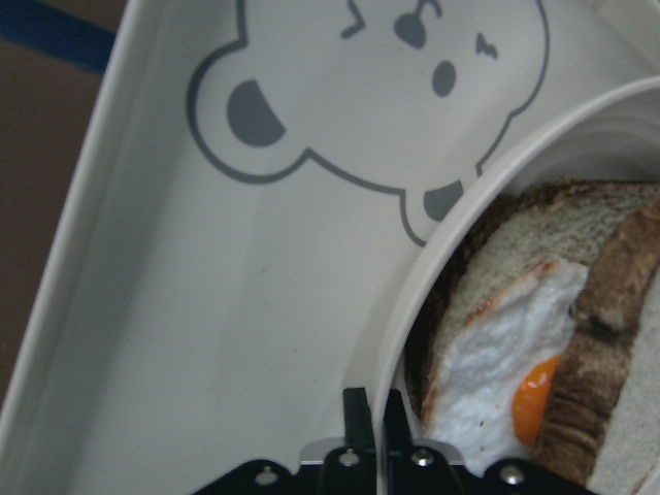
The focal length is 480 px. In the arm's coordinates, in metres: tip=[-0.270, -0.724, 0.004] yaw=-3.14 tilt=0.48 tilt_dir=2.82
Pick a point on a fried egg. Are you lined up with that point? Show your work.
Fried egg: pixel (496, 365)
Where the gripper would land: (323, 371)
Gap right in the picture ≈ 0.048 m
Gap up in the picture ≈ 0.012 m
Picture right, in the arm's axes = (cos(yaw), sin(yaw)) = (cos(-3.14), sin(-3.14)) = (-1.000, -0.002)
Picture up, in the arm's axes = (-sin(yaw), cos(yaw)) = (0.002, -1.000)
Move = gap right × picture right + gap up × picture up = 0.048 × (-1.000, -0.002) + 0.012 × (0.002, -1.000) = (-0.048, -0.012) m
New position = tip + move = (-0.270, -0.724) + (-0.048, -0.012) = (-0.318, -0.736) m
Distance to move = √((-0.048)² + (-0.012)²) = 0.049 m
Lined up (within 0.02 m)? 0.049 ≥ 0.02, so no
